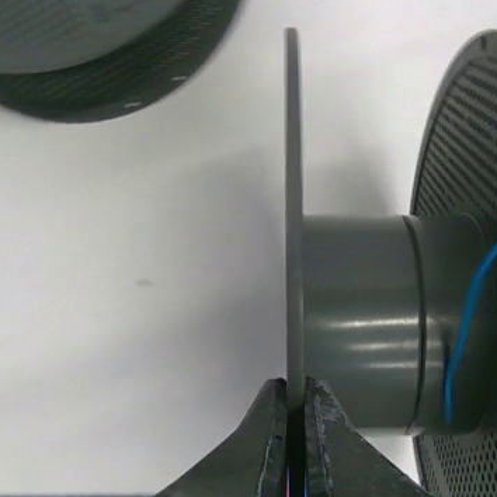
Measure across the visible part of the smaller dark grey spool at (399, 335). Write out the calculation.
Actual size ~ 6.8 cm
Edge pixels: (399, 216), (399, 431)
Size in the image = 431 - 216 = 215 px
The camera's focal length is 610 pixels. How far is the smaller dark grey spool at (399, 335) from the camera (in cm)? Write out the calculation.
Distance = focal length * actual size / size in the image = 610 * 6.8 / 215 = 19.3 cm
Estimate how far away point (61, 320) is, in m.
0.331
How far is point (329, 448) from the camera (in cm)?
9.6
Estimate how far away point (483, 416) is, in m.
0.188
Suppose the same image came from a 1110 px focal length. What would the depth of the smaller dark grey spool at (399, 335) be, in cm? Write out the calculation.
Distance = focal length * actual size / size in the image = 1110 * 6.8 / 215 = 35.1 cm
